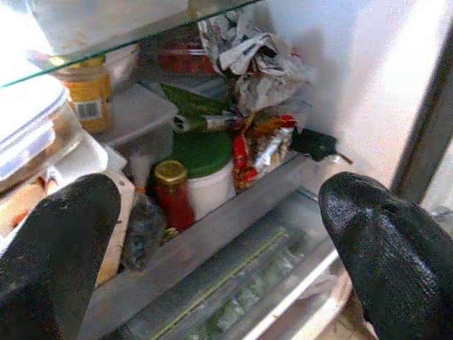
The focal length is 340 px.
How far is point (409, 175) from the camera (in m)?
0.45
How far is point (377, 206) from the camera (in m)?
0.07
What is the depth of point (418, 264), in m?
0.06
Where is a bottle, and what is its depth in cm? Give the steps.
Position in the image: (169, 172)
Edges: (158, 198), (188, 193)
Apparent size = √((188 - 158)² + (198 - 193)²) = 30 px
Actual size ≈ 3.8 cm
Distance from the camera = focal length · actual size / apparent size = 340 · 3.8 / 30 = 43.1 cm
